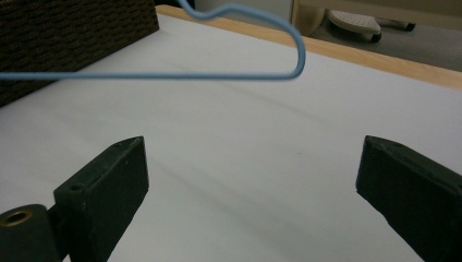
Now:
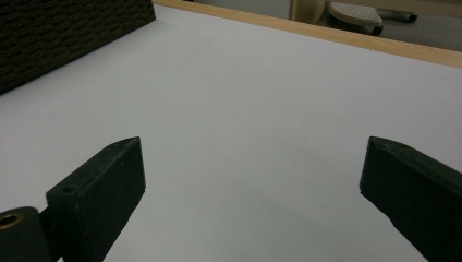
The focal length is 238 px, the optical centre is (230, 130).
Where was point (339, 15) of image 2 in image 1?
[338, 22]
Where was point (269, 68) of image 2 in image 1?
[268, 82]
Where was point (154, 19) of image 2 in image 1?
[157, 29]
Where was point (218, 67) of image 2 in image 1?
[219, 79]
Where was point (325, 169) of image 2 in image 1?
[317, 183]
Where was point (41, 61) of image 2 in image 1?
[50, 71]
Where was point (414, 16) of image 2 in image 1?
[412, 25]
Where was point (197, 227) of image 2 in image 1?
[198, 236]
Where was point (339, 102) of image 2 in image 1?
[333, 117]
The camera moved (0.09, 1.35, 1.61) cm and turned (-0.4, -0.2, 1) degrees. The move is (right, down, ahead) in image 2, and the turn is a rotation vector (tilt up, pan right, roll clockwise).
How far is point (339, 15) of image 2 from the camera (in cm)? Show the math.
In image 1: (338, 22)
Lens distortion: small
Without the rotation = (338, 22) rotated by (0.4, 0.2, -1) degrees = (337, 18)
Disparity in y = 18 - 15 = 3 px, too small to triangulate
Estimated depth ~ 157.8 cm
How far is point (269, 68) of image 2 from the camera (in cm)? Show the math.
In image 1: (268, 82)
Lens distortion: small
Without the rotation = (268, 82) rotated by (0.4, 0.2, -1) degrees = (268, 80)
Disparity in y = 80 - 68 = 12 px
Pixels from centre = 80 - 130 = -50 px
Depth = (focal length * move down - pixels from centre * move ahead) / disparity = (238 * 1.35 - (-50) * 1.61) / 12 = (321.3 - (-80.5)) / 12 = 401.8 / 12 = 33.5 cm
